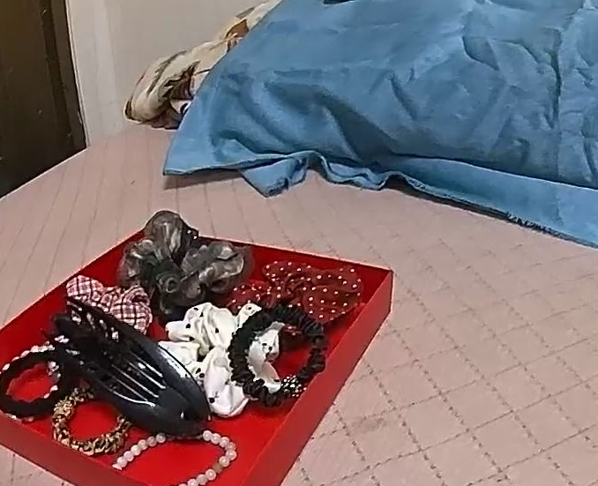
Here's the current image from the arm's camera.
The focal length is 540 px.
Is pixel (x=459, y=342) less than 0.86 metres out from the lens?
yep
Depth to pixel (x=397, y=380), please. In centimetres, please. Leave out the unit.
33.2
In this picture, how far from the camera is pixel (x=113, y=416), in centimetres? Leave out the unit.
30.2
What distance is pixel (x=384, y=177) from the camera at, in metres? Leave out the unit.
0.667
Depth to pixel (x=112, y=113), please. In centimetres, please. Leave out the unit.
133.1
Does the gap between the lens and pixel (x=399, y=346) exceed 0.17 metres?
yep
